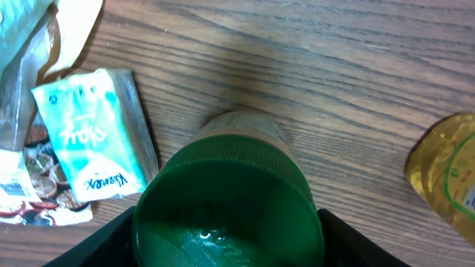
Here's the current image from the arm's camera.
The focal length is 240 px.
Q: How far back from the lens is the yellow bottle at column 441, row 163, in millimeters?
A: 127
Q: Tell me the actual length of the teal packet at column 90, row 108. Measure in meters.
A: 0.075
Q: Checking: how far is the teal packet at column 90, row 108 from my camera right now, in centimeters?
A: 13.4
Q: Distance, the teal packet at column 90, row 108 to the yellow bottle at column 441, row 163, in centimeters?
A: 19.3
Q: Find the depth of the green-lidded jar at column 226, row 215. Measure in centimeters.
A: 7.2
